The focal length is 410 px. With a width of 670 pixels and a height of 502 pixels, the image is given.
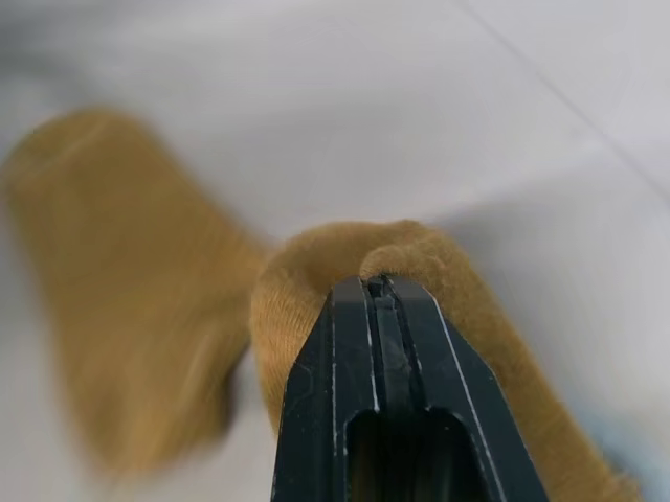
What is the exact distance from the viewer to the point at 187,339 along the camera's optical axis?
0.15 m

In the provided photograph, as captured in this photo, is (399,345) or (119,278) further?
(119,278)

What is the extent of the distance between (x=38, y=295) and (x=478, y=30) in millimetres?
271

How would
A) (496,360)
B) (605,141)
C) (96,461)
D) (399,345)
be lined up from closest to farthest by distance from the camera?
1. (399,345)
2. (496,360)
3. (96,461)
4. (605,141)

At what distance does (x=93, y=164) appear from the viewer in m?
0.19

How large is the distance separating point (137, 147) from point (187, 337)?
101 mm

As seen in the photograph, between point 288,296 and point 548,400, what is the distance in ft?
0.22

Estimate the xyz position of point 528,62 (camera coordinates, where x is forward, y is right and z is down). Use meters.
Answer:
(0.234, 0.113, -0.108)

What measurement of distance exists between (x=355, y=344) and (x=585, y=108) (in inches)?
8.61

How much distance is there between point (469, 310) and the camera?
4.10 inches

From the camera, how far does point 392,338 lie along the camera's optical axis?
0.223 ft

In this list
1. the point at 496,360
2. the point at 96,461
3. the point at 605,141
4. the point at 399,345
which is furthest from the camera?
the point at 605,141

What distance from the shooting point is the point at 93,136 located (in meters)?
0.20

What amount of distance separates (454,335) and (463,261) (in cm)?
4.8

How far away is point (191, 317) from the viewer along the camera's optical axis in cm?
15.5

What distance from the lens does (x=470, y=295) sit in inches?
4.19

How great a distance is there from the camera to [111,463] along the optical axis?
13.4cm

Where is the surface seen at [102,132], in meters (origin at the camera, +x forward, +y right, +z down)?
(0.198, -0.110, -0.057)

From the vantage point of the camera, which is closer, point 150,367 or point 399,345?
point 399,345

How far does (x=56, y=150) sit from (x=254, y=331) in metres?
0.15

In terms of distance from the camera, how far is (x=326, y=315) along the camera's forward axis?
7.3cm

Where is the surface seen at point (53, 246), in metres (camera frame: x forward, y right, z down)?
(0.174, -0.117, -0.002)

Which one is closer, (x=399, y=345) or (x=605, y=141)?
(x=399, y=345)
